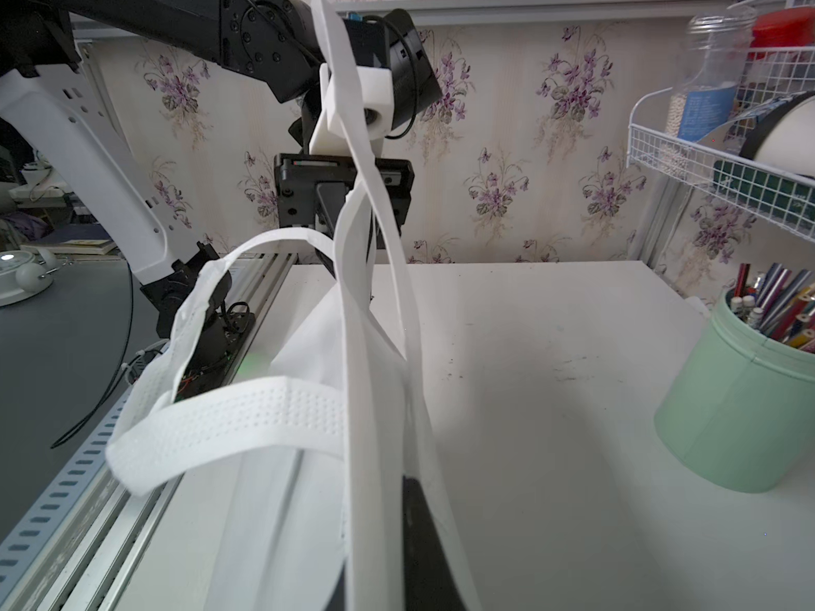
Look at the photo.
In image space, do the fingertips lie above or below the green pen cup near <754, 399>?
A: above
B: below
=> B
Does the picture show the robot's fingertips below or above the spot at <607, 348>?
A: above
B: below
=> B
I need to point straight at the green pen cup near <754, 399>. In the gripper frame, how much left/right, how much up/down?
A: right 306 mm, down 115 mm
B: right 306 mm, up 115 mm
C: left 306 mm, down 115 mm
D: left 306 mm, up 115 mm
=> A
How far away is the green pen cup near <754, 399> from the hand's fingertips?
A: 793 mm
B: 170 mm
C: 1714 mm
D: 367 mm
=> D
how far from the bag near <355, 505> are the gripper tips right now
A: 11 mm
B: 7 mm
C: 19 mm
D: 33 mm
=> D
